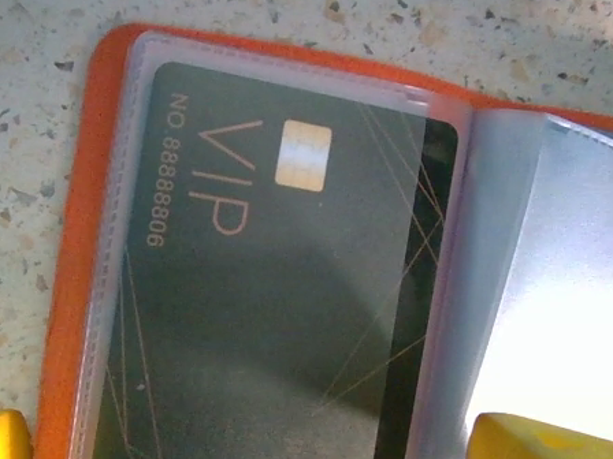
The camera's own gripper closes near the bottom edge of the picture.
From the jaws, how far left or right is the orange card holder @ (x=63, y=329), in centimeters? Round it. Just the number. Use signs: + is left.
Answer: 3
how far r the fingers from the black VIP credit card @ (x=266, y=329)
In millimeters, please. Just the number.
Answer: 21
